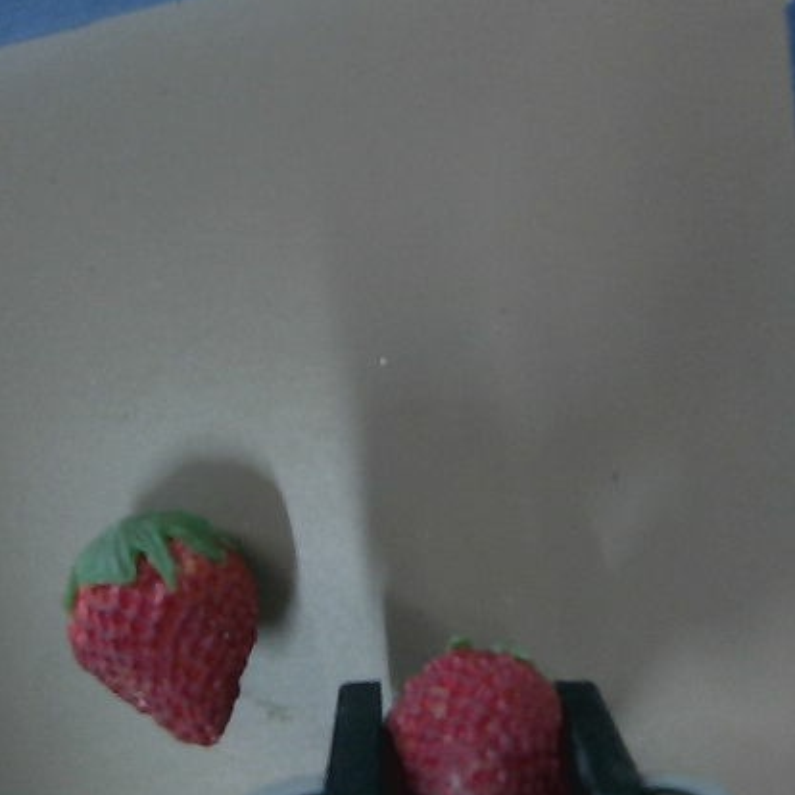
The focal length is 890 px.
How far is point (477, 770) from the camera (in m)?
0.127
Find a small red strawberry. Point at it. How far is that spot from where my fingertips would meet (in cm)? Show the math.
Where the fingertips would meet: pixel (467, 739), depth ~ 16.0 cm
Small red strawberry: pixel (160, 602), depth ~ 14.3 cm
Forward = object depth - fingertip depth = 14.3 - 16.0 = -1.7 cm
Right of the fingertips ~ -5.1 cm
Down from the fingertips ~ -2.8 cm
Distance = sqrt(forward**2 + right**2 + down**2) = sqrt((-1.7)**2 + (-5.1)**2 + (-2.8)**2) = 6.1 cm
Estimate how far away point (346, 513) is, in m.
0.163
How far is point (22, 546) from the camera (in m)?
0.173
